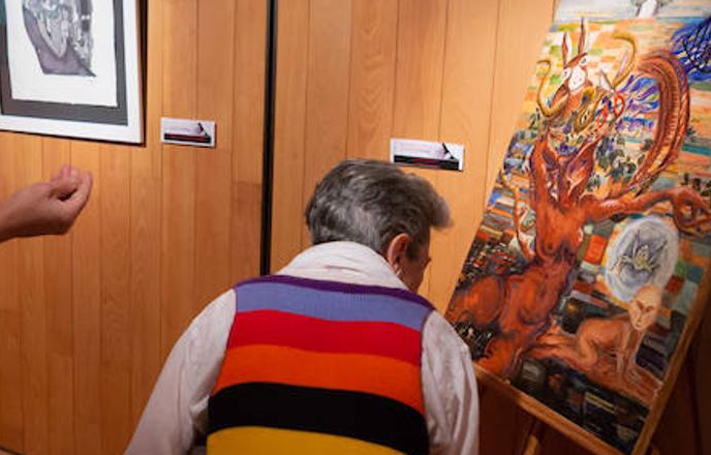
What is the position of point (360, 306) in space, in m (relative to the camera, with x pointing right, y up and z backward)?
(0.00, -0.12, -1.41)

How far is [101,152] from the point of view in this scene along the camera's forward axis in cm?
303

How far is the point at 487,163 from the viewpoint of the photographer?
95.4 inches

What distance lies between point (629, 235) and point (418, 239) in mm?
413

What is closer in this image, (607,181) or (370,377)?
(370,377)

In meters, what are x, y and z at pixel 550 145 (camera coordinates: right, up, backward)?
(0.39, 0.17, -2.02)

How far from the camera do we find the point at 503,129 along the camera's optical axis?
2.39 m

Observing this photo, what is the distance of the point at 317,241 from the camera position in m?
1.66

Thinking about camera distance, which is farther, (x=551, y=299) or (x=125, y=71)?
(x=125, y=71)

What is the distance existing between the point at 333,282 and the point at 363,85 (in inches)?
48.1

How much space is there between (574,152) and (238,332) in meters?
0.88

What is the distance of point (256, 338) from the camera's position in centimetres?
138

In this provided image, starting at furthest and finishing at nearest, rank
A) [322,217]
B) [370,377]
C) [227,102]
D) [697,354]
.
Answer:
[227,102] > [697,354] > [322,217] > [370,377]

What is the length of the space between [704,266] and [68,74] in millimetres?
2084

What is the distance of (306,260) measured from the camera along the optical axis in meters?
1.51

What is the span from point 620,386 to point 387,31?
3.88 feet

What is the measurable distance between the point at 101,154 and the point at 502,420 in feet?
5.00

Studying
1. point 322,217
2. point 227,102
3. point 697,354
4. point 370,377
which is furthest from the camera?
point 227,102

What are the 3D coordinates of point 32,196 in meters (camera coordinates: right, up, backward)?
(-0.49, 0.05, -1.38)

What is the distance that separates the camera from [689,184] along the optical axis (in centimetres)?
174

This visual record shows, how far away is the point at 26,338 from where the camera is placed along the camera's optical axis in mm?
3307

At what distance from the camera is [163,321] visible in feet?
9.88
